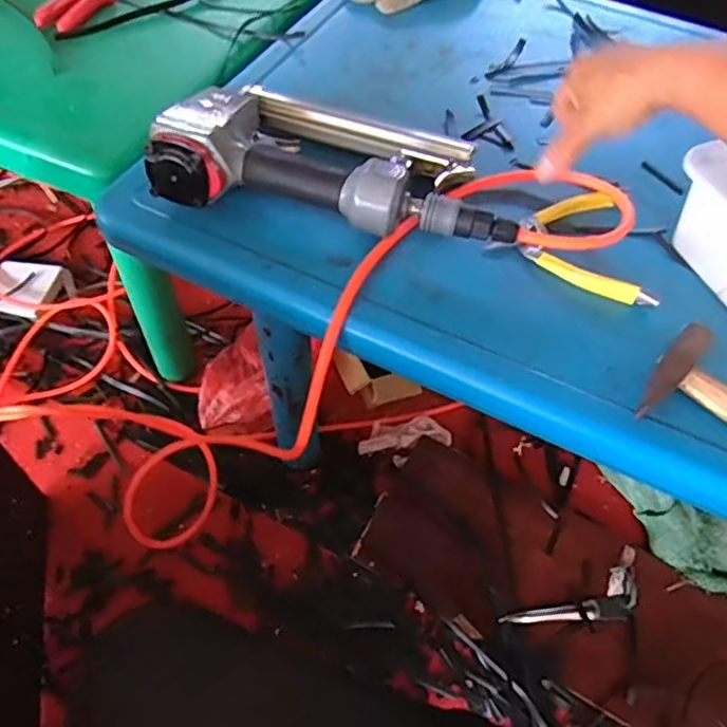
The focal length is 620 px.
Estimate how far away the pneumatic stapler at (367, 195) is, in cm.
50.7
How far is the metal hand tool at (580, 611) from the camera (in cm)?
80.5
